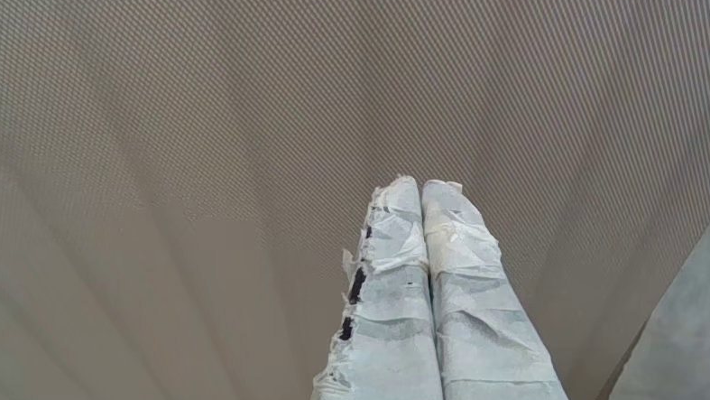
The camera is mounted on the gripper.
Query: Could you estimate how far the cabinet panel near 152,129 is from the camera? Use a full sentence.
Result: The estimated depth of the cabinet panel near 152,129 from the camera is 0.242 metres.
Query: the depth at pixel 190,191? Use a full sentence.
Result: The estimated depth of pixel 190,191 from the camera is 0.269 metres.
Query: Could you tell me how far apart the cabinet panel near 152,129 and pixel 190,191 really are? Tell me briefly.
Result: Straight-line distance, the cabinet panel near 152,129 to pixel 190,191: 0.037 metres.
